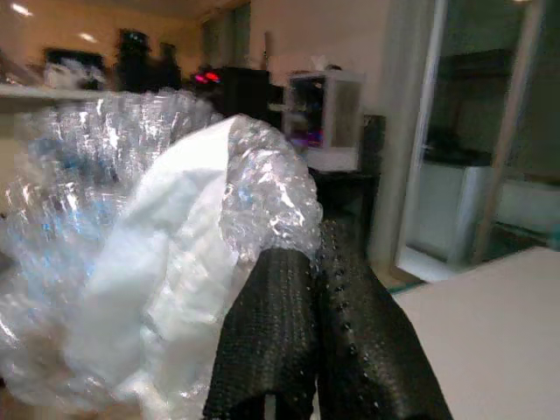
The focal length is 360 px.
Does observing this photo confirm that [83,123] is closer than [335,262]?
No

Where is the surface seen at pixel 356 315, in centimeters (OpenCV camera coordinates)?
(1.3, 2.0, 6.3)

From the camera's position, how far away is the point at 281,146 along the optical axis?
4.62 inches

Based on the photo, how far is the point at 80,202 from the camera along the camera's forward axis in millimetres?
117

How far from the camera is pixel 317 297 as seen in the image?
0.242 ft

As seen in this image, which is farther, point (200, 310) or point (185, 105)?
point (185, 105)

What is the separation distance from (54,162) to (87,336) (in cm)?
5.9

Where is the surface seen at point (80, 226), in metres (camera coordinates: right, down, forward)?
(-0.066, 0.007, 0.115)

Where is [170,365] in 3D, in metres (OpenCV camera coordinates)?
(-0.032, 0.046, 0.102)

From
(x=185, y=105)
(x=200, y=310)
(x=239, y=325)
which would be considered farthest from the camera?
(x=185, y=105)

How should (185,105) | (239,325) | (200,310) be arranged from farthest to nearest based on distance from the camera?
(185,105) → (200,310) → (239,325)

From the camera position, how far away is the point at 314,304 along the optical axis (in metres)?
0.07

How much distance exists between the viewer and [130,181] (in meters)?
0.12

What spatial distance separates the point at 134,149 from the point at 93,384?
7.7cm

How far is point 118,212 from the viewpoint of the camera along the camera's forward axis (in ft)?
0.38

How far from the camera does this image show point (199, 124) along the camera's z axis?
0.441 feet

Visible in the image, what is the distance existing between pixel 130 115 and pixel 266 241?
0.242 feet

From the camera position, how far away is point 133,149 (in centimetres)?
12.2

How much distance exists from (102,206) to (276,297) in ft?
0.26

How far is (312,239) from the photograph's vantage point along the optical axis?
0.09 metres

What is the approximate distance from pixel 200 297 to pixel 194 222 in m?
0.02

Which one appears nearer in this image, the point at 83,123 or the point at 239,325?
the point at 239,325

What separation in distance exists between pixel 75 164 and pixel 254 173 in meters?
0.06
